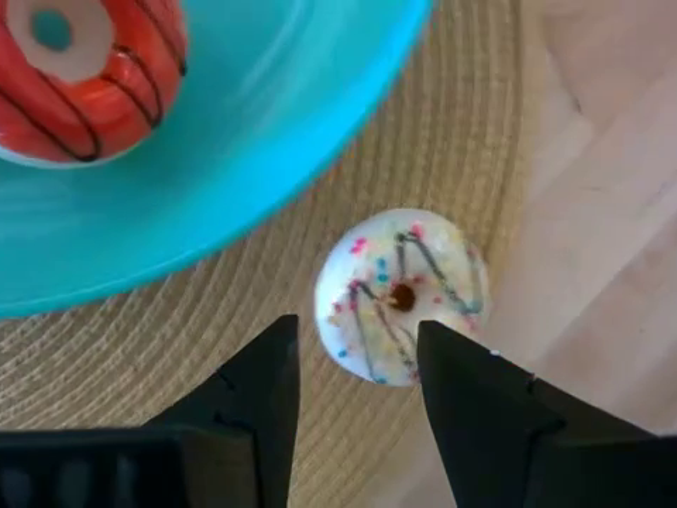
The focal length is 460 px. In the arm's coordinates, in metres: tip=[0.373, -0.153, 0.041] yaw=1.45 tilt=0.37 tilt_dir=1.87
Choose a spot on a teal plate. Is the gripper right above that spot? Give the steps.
Teal plate: at (237, 157)
Spot straight below the gripper: (293, 278)
Offset right in the image ≈ -0.022 m
Offset up in the image ≈ 0.044 m
Image right, in the arm's axes = (cos(yaw), sin(yaw)) = (cos(1.45), sin(1.45)) = (0.121, 0.993)
Image up, in the arm's axes = (-sin(yaw), cos(yaw)) = (-0.993, 0.121)
Move = offset right · image right + offset up · image up = -0.022 · (0.121, 0.993) + 0.044 · (-0.993, 0.121) = (-0.046, -0.017) m
New position = tip + move = (0.373, -0.153) + (-0.046, -0.017) = (0.327, -0.170) m
Distance to move = √((-0.046)² + (-0.017)²) = 0.049 m
Lined up (within 0.02 m)? 0.049 ≥ 0.02, so no
